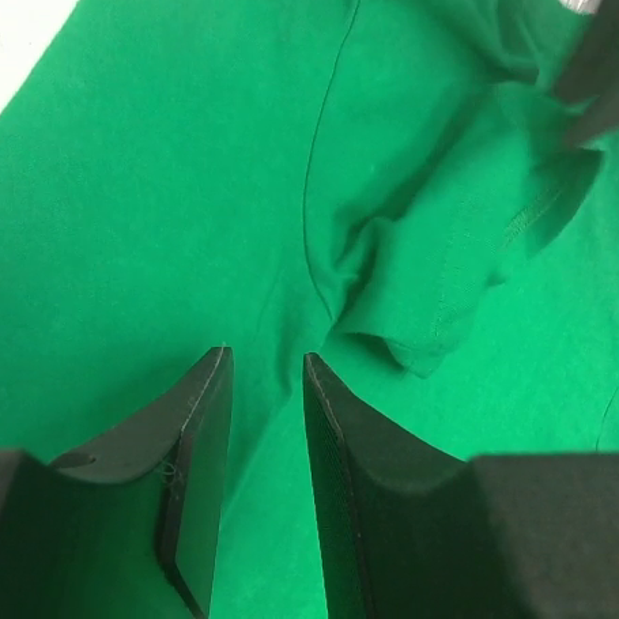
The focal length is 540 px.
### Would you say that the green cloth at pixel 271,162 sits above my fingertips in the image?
Yes.

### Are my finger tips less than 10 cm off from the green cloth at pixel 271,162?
Yes.

